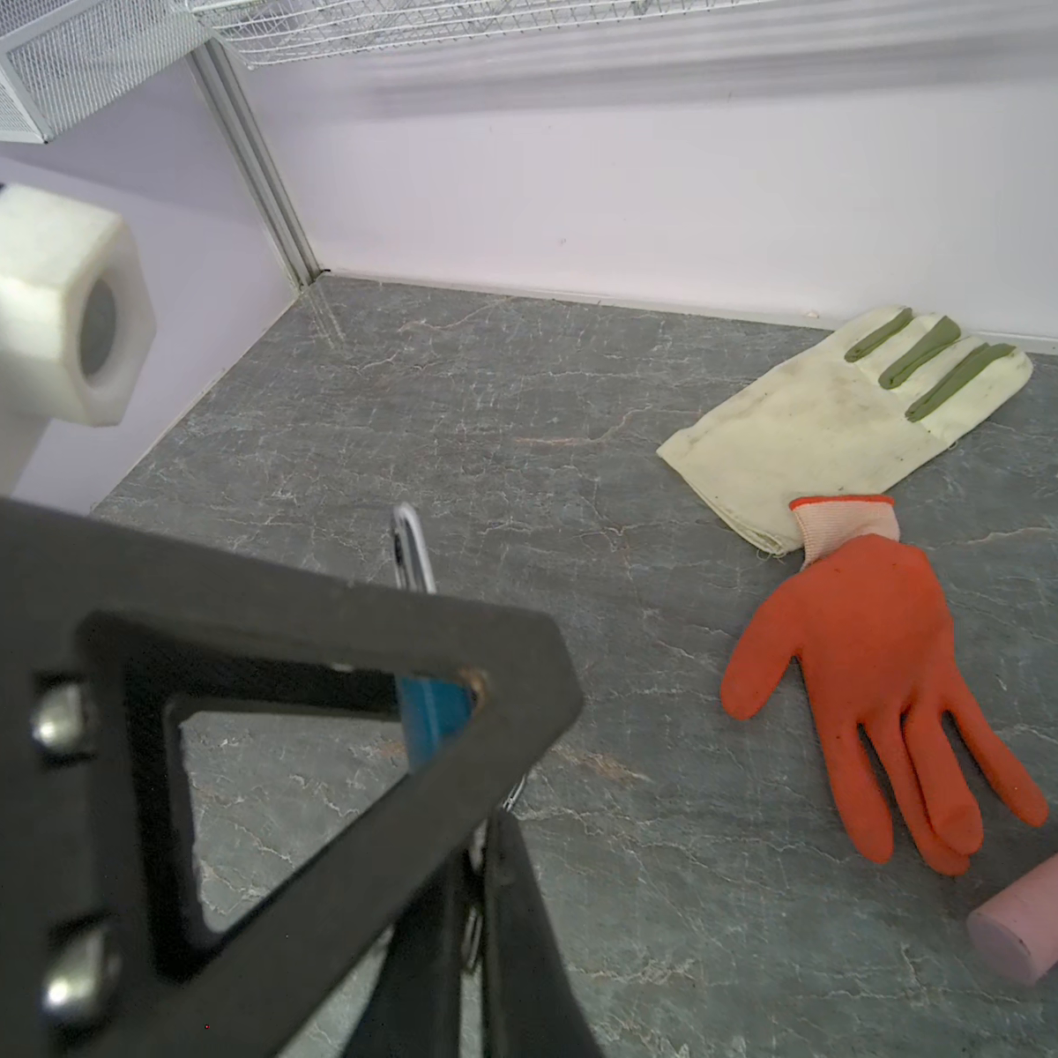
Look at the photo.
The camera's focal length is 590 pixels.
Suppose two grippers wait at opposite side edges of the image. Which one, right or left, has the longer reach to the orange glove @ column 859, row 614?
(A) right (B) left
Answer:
B
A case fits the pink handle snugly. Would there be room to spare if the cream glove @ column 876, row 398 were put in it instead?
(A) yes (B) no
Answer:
B
